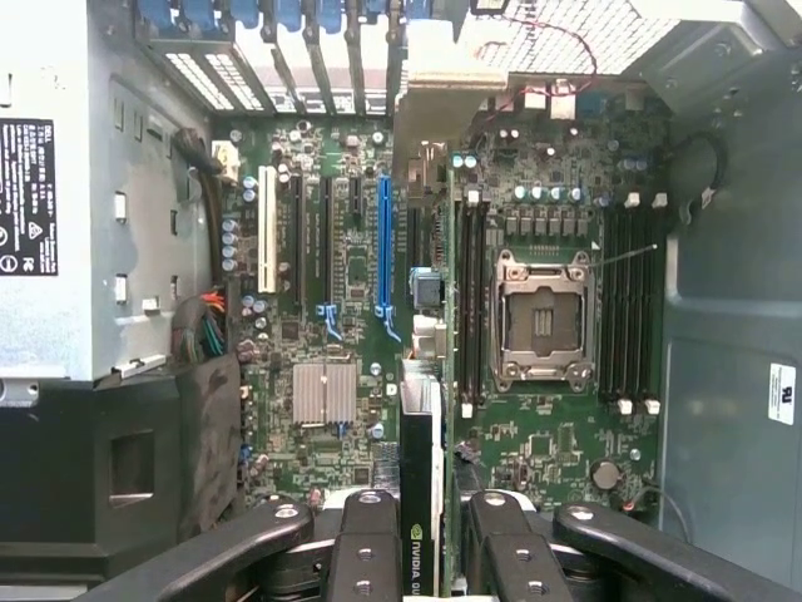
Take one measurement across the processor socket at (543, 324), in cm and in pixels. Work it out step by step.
Real size: about 8.4 cm
Edge pixels: (543, 265), (543, 380)
Size in the image = 380 - 265 = 115 px
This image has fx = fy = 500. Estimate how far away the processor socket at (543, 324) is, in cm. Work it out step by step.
Distance from the camera = focal length * real size / size in the image = 500 * 8.4 / 115 = 36.5 cm
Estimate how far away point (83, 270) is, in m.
0.205
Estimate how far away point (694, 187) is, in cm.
33.0
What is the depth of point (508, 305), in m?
0.356
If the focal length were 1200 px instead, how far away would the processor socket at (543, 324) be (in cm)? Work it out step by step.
Distance from the camera = focal length * real size / size in the image = 1200 * 8.4 / 115 = 87.7 cm
